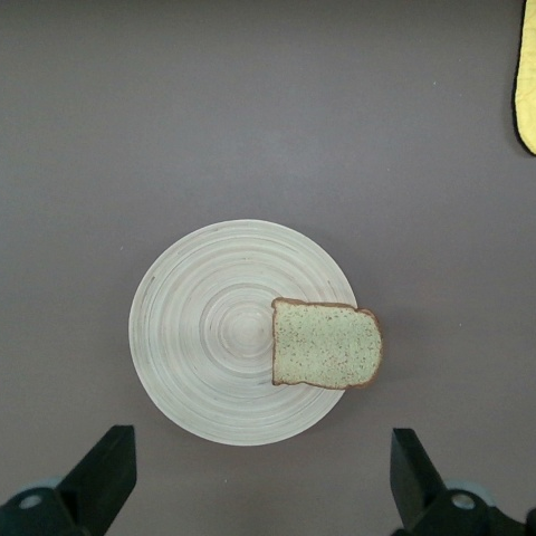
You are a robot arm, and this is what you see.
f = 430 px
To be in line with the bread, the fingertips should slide 5.4 centimetres to the right.
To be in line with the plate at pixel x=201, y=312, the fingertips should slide 11.2 centimetres to the left.
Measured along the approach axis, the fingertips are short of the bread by 38.2 centimetres.
